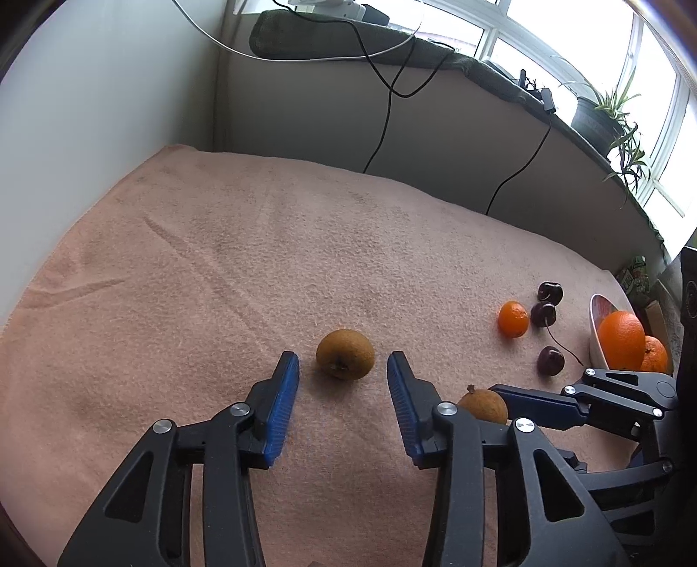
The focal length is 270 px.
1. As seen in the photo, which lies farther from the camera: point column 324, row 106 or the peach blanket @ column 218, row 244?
point column 324, row 106
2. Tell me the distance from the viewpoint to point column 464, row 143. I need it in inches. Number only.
13.8
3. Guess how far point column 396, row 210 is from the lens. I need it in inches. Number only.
9.5
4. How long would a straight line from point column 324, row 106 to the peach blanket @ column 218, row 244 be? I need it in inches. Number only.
11.6
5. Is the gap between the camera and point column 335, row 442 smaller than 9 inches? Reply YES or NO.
YES.
